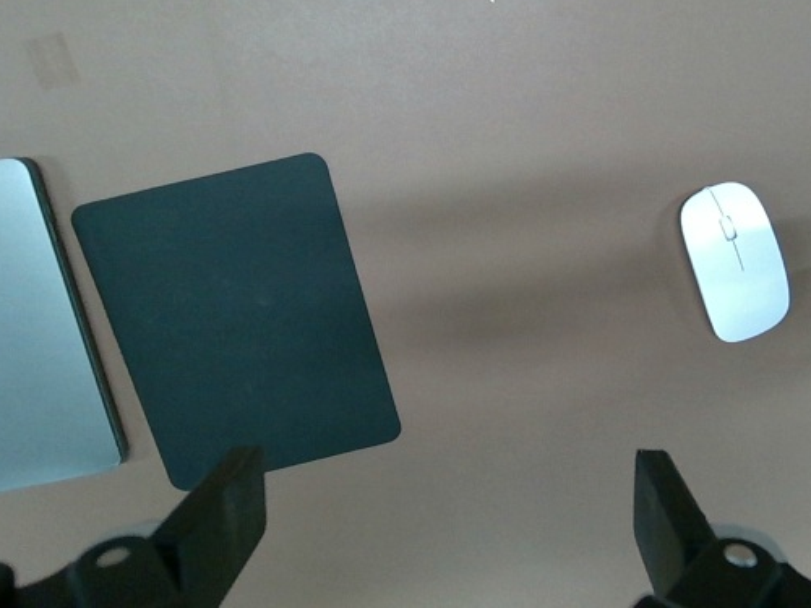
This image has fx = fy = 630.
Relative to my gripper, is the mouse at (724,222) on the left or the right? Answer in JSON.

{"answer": "right"}

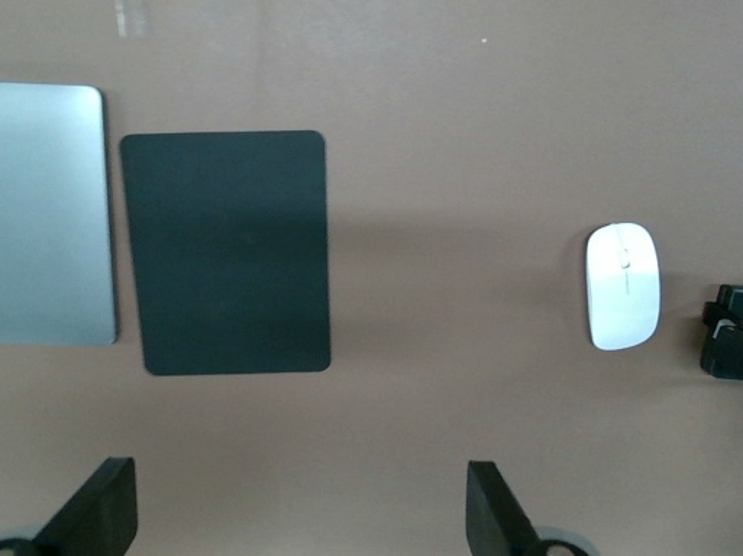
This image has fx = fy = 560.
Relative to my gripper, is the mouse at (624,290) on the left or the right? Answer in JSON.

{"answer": "right"}

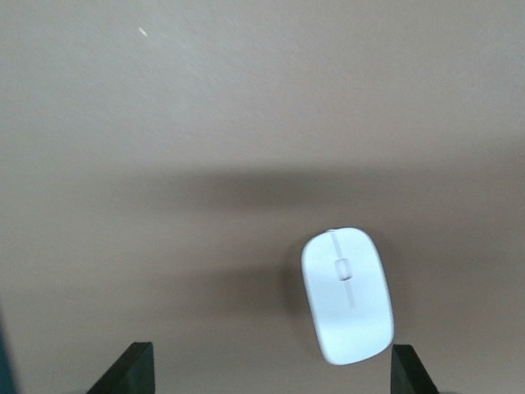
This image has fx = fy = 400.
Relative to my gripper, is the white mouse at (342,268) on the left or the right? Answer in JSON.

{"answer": "right"}

